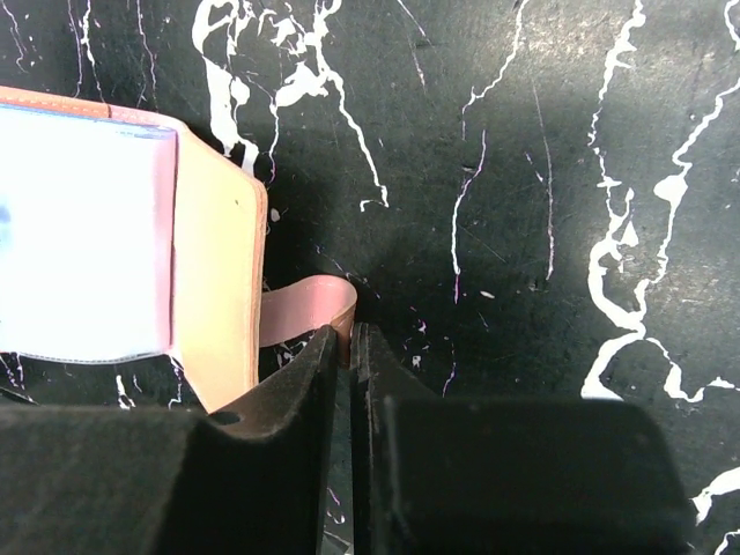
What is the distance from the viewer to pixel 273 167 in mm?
159

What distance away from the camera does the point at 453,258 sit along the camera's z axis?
0.146 meters

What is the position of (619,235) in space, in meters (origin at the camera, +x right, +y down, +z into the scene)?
(0.070, -0.013, 0.126)

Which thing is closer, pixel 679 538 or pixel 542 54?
pixel 679 538

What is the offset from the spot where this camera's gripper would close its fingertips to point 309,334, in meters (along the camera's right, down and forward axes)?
(-0.016, 0.004, 0.028)

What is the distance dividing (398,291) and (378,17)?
0.084 m

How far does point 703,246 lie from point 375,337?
0.300 ft

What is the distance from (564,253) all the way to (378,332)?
2.34 inches

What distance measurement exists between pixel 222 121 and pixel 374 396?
12.1 cm

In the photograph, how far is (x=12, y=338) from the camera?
0.150 metres

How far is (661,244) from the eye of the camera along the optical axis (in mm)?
123

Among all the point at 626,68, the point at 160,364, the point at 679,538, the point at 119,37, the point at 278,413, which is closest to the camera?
the point at 679,538

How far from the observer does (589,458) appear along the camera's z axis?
1.24 inches

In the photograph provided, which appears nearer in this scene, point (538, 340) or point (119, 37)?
point (538, 340)

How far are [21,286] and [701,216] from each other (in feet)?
0.672

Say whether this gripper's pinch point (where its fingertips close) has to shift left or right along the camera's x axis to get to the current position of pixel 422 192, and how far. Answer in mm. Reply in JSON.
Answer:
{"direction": "right", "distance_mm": 24}

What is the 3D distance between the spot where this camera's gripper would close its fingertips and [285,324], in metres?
0.038

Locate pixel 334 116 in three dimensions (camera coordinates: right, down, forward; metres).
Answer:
(-0.012, -0.053, 0.145)

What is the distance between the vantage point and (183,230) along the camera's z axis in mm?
158

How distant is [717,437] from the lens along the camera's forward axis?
0.440 feet

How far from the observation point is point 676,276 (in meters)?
0.124

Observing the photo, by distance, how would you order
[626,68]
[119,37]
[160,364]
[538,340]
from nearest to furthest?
1. [626,68]
2. [538,340]
3. [119,37]
4. [160,364]

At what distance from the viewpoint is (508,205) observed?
135 mm

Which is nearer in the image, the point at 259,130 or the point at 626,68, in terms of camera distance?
the point at 626,68

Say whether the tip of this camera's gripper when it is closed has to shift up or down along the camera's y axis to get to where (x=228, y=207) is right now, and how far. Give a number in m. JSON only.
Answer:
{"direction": "up", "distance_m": 0.039}

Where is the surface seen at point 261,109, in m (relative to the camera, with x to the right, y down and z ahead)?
(-0.037, -0.058, 0.153)

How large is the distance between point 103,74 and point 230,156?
6.3cm
